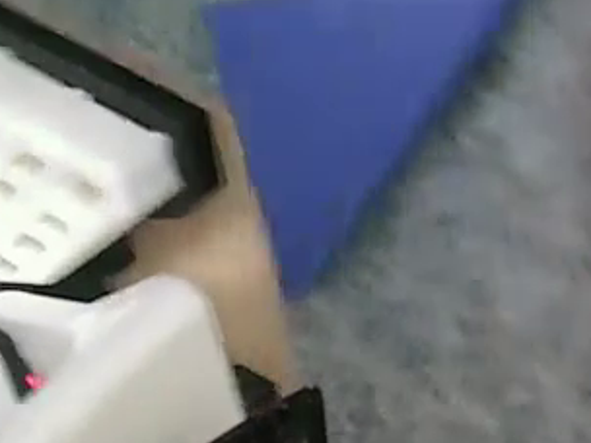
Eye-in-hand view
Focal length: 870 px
Where along the depth axis is the dark blue triangle at (348, 105), counting from the camera? Use cm. Round it. Number only.

13

please estimate depth for the surface at (127, 405)
Use cm. Round it. Number only.

12

Let me check the distance from the dark blue triangle at (348, 105) to the surface at (473, 220). Use cm. Round it. Number only.

3

Any idea how far the surface at (224, 18) is from the surface at (380, 203)? Use cm. Round it. Number only.

4

what depth is the surface at (224, 18) at
Use cm. Round it. Number only.

13

Is the surface at (380, 203) less than 30 cm out from the lens? Return a boolean.

true

Please tell me the depth of the surface at (473, 220) as seen from the camera. Use cm. Round it. Number only.

13

Has the surface at (508, 76) got more than 6 cm of space between it and the camera? Return a boolean.

true

